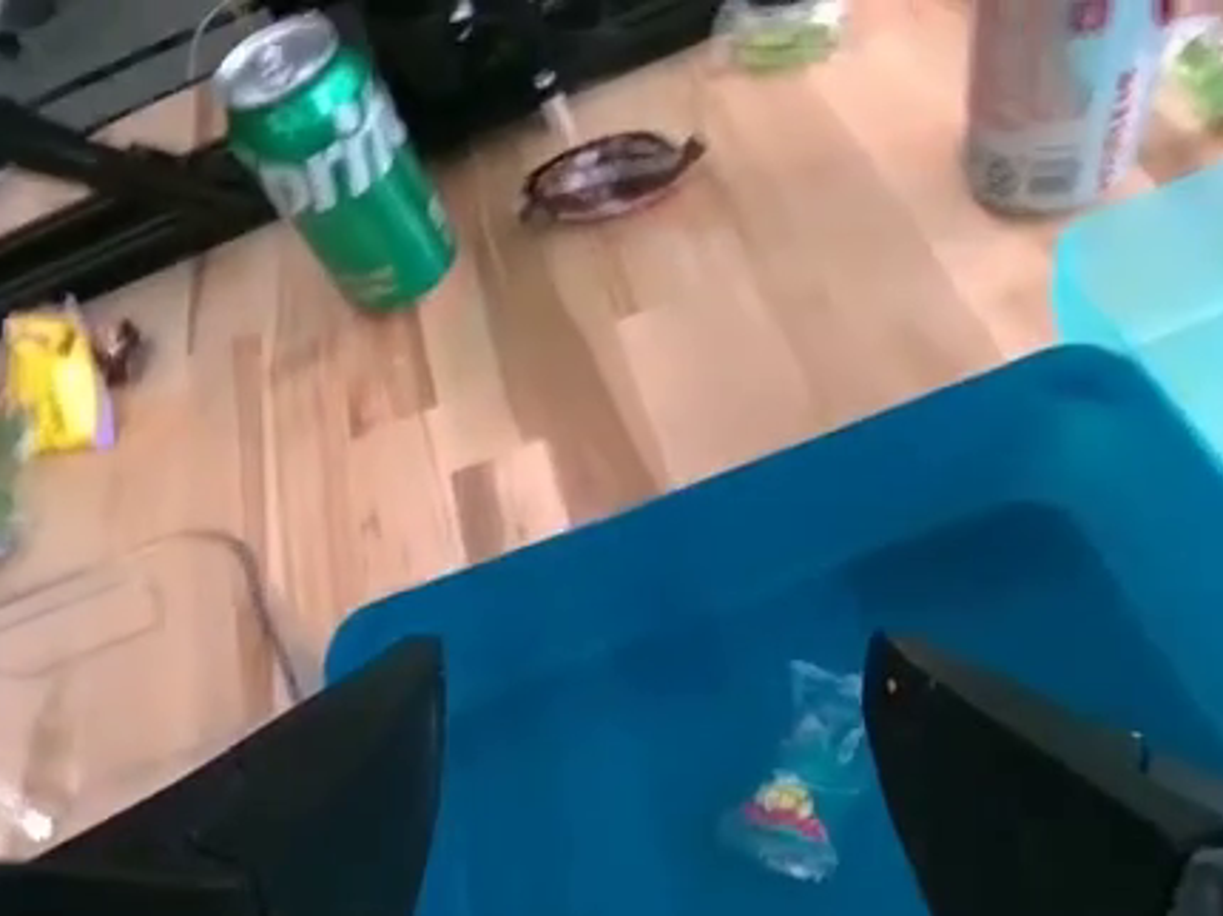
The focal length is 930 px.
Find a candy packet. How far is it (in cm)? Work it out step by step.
Pixel: (812, 783)
Edges: (770, 869), (843, 675)
Span in pixels = sqrt((843 - 770)^2 + (869 - 675)^2) = 207 px
Actual span: about 6.6 cm
Distance from the camera = focal length * actual span / span in pixels = 930 * 6.6 / 207 = 29.7 cm
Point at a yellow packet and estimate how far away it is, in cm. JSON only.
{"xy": [55, 379], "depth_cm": 47.4}
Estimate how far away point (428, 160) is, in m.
0.518
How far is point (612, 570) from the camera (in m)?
0.301
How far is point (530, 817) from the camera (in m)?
0.308
